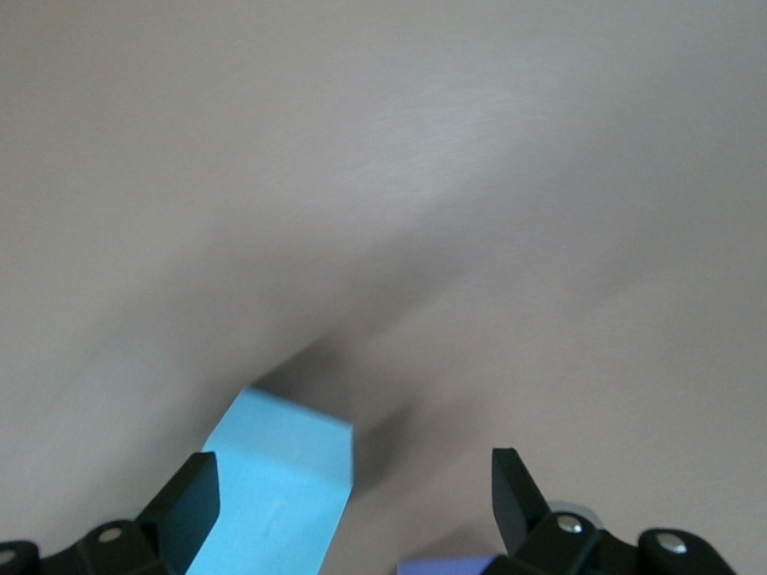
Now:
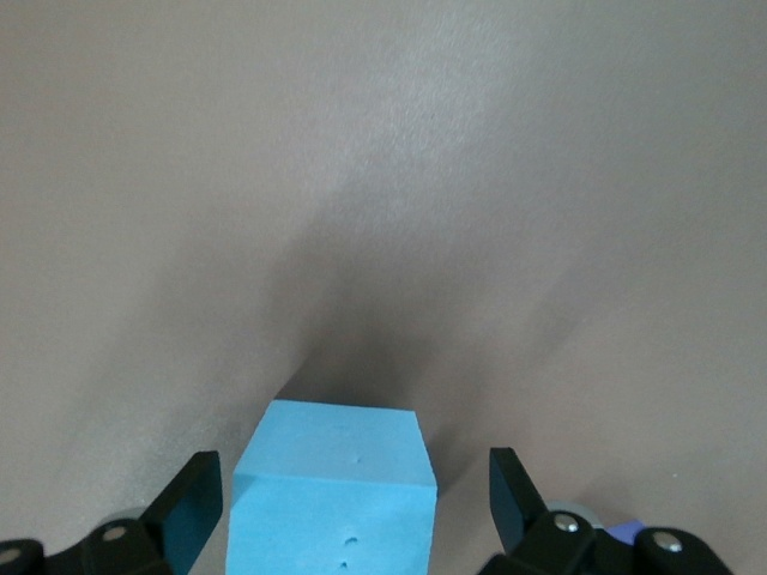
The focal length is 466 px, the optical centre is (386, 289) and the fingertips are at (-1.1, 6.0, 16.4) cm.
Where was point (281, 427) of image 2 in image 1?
[245, 415]
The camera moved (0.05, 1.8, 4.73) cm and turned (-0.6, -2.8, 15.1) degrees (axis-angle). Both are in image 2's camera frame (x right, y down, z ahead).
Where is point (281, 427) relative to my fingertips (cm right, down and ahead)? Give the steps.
In image 1: (245, 415)
Lens distortion: small
With the camera's turn undone = (245, 415) rotated by (0.6, 2.8, -15.1) degrees = (306, 437)
Disparity in x = 306 - 281 = 25 px
Pixels from centre = 306 - 386 = -80 px
Depth = (focal length * move right - pixels from centre * move ahead) / disparity = (466 * 0.05 - (-80) * 4.73) / 25 = (23.3 - (-378.4)) / 25 = 401.7 / 25 = 16.1 cm
Right of the camera = (x - centre x) * depth / focal length = (281 - 386) * 16.1 / 466 = -3.6 cm
Down from the camera = (y - centre y) * depth / focal length = (427 - 289) * 16.1 / 466 = 4.8 cm
From the fingertips = (right, down, depth) - fingertips = (-3.6, 4.8, 16.1) - (-1.1, 6.0, 16.4) = (-2.5, -1.2, -0.3) cm
Would closing now pinch that exact spot? maybe
